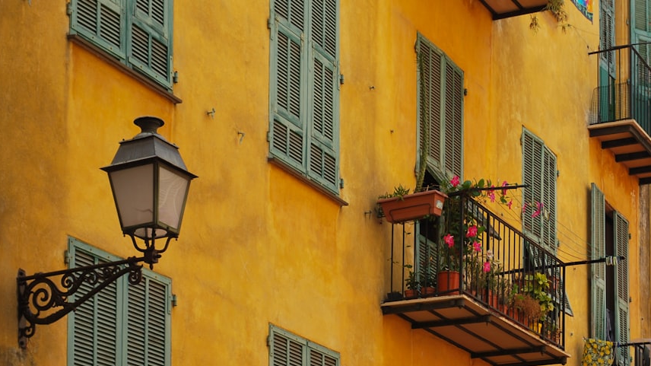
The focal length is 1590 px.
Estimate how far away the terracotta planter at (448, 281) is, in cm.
1506.2
